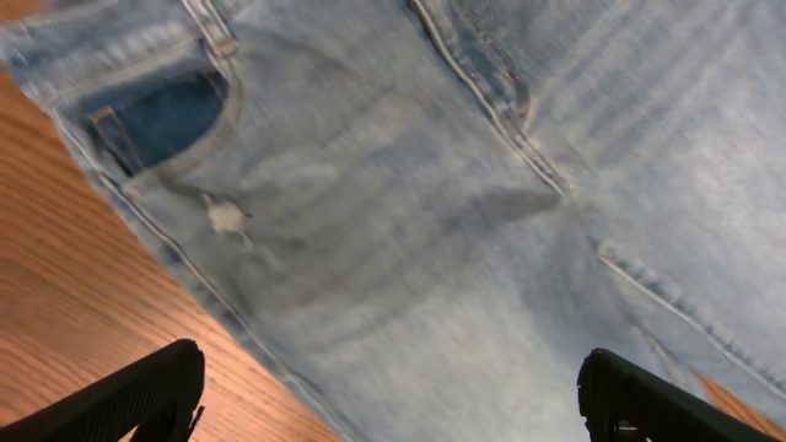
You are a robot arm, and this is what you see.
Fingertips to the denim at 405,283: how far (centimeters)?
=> The distance from the fingertips to the denim at 405,283 is 16.2 cm.
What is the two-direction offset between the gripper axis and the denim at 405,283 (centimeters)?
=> To line the gripper up with the denim at 405,283 in its own frame, it should move 0.8 cm to the right and 7.6 cm down.
